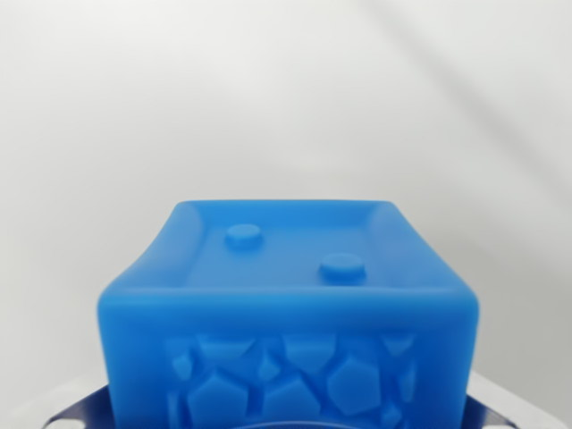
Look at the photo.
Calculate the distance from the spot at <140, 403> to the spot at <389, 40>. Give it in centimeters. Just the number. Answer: 15.1
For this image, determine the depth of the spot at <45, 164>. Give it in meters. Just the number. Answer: 0.186
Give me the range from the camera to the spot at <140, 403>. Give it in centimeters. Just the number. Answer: 7.3
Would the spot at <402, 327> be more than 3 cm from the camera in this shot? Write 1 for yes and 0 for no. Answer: 1
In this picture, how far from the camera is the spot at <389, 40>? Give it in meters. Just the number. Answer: 0.172
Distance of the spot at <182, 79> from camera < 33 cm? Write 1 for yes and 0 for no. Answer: 1
